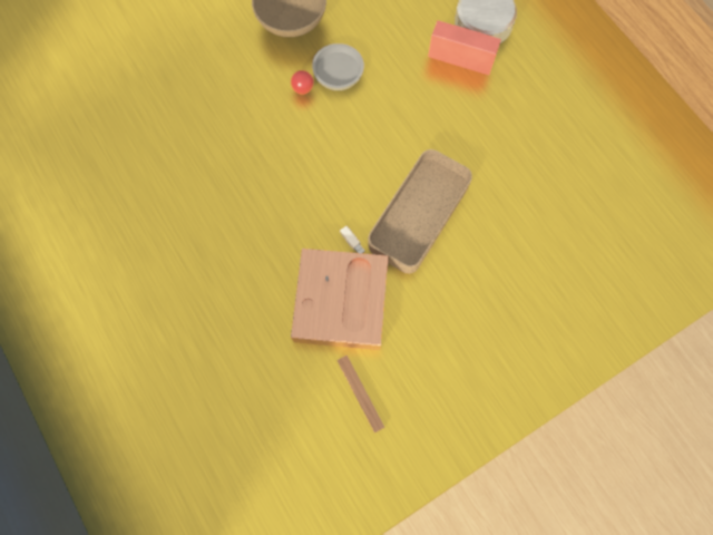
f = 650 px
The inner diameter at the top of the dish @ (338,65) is 0.066 m.
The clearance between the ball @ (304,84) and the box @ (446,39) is 0.171 m.
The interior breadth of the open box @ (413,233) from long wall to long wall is 0.071 m.
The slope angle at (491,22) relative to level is 0 degrees.
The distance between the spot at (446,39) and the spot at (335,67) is 0.160 m.
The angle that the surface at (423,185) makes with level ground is 0 degrees.
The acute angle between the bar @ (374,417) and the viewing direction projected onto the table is 27 degrees.
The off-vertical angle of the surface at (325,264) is 90 degrees.
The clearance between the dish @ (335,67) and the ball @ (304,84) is 0.005 m.
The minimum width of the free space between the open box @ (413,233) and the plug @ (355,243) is 0.007 m.
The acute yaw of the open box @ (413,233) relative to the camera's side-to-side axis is 58 degrees.
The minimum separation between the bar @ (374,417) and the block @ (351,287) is 0.011 m.
